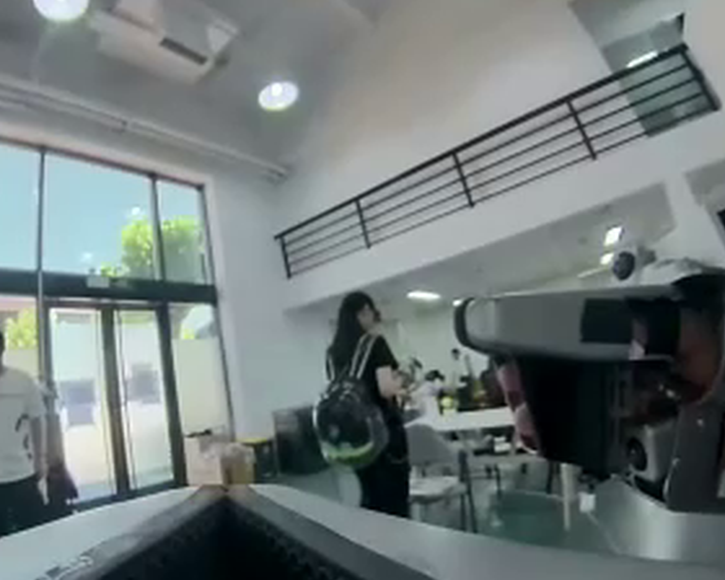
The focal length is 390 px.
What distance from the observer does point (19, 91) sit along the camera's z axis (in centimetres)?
310.6

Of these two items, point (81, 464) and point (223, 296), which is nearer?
point (81, 464)

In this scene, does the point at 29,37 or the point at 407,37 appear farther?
the point at 407,37

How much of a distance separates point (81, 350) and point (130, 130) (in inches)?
126.68

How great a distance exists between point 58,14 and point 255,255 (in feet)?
15.34

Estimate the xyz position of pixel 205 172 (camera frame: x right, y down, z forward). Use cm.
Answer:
(-251.6, -202.8, 606.2)

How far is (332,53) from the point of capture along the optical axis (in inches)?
244.32

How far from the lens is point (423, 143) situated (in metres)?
5.79

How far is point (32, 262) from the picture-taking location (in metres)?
3.44

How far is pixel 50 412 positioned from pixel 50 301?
4.611 feet

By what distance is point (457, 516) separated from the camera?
3147 millimetres

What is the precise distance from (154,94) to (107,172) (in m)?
1.48

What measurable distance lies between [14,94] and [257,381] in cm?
533.8

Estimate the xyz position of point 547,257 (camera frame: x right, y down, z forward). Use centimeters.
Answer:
(315.6, -53.7, 691.0)

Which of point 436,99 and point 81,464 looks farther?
point 436,99

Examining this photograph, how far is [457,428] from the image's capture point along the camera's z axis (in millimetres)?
3009

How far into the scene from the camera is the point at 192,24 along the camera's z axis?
3.79 metres

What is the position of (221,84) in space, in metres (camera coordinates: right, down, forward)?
(-2.121, -3.469, 5.784)

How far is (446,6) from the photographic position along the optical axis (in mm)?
5473

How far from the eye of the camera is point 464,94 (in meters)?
5.45

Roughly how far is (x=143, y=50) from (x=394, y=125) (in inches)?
148.16
